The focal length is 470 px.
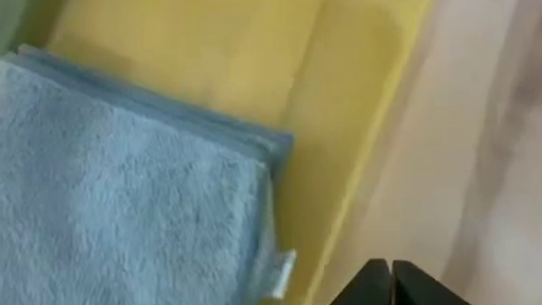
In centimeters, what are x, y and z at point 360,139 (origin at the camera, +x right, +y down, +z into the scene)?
(4.3, -0.6, 22.1)

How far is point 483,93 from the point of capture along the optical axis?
212 mm

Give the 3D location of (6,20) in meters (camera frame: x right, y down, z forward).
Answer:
(-0.121, -0.060, 0.245)

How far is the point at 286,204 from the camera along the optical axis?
22.4 cm

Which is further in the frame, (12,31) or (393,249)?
(12,31)

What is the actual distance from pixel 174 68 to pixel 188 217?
0.256 feet

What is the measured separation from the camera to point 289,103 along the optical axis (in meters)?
0.23

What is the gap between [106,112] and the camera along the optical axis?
0.23 m

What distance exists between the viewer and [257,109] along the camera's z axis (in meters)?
0.23

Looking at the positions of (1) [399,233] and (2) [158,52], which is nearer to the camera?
(1) [399,233]

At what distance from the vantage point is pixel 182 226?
0.700ft

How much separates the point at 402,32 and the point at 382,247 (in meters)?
0.10

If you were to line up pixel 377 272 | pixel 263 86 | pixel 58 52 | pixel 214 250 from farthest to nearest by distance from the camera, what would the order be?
pixel 58 52 > pixel 263 86 > pixel 214 250 > pixel 377 272

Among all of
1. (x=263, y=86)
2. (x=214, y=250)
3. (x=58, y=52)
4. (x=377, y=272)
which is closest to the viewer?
(x=377, y=272)

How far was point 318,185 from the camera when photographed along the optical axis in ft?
0.73

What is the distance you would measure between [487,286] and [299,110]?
0.12 metres

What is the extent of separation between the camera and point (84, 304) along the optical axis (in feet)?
0.72

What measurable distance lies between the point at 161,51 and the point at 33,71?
0.183ft

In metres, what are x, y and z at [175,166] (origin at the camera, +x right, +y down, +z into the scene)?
(-0.041, 0.007, 0.218)

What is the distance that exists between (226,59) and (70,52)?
0.08 m

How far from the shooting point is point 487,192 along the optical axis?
0.20 meters

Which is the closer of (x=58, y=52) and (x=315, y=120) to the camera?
(x=315, y=120)

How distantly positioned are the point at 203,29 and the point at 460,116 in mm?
133
